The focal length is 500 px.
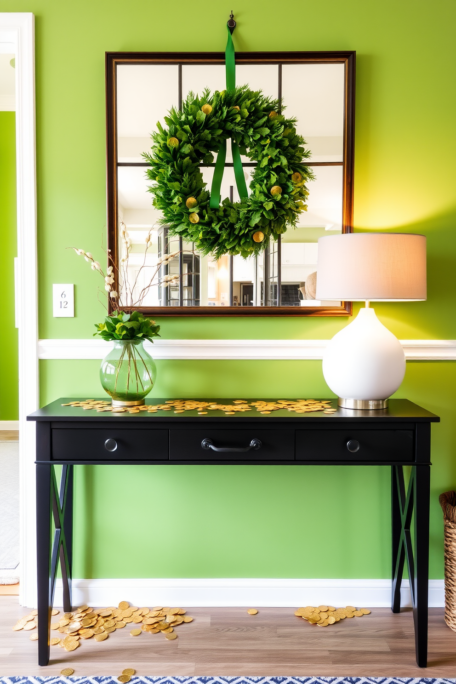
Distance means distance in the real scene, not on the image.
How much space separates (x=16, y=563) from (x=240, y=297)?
5.36ft

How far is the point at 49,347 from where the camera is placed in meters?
2.00

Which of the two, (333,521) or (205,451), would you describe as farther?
(333,521)

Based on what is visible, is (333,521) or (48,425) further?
(333,521)

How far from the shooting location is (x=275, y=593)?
201 cm

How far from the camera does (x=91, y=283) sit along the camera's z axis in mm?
2004

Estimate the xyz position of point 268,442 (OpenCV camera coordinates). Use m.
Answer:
(0.14, 0.34, 1.66)

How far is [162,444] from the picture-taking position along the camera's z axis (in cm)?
166

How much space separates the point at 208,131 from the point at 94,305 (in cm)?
81

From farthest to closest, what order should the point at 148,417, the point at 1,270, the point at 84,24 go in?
the point at 1,270 → the point at 84,24 → the point at 148,417

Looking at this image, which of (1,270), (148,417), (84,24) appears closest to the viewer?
(148,417)

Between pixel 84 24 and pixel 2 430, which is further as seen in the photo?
pixel 2 430

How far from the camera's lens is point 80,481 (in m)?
2.03

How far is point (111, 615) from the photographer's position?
1.92m

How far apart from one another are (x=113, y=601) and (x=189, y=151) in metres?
1.78

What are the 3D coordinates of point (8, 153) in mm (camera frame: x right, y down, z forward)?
(-1950, -1673, 4398)

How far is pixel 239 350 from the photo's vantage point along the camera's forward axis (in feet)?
6.57

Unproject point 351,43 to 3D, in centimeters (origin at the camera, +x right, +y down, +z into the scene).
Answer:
(48, -116, 192)

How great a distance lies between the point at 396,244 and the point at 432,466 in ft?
3.13

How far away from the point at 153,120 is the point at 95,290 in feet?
2.31

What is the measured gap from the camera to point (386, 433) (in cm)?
165

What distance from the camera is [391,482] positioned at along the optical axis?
2025 millimetres

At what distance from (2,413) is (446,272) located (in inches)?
157
